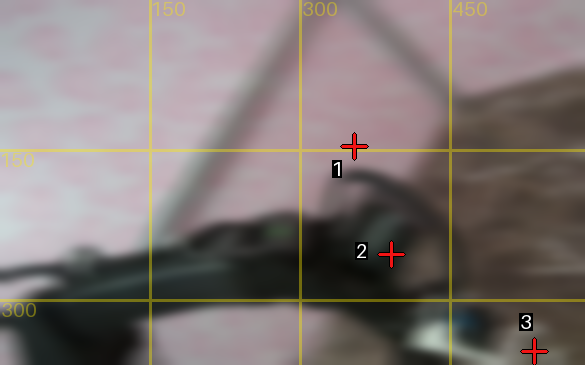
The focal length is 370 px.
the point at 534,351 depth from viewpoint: 13 inches
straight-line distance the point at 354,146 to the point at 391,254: 23 inches
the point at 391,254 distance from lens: 13 inches
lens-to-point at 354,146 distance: 35 inches
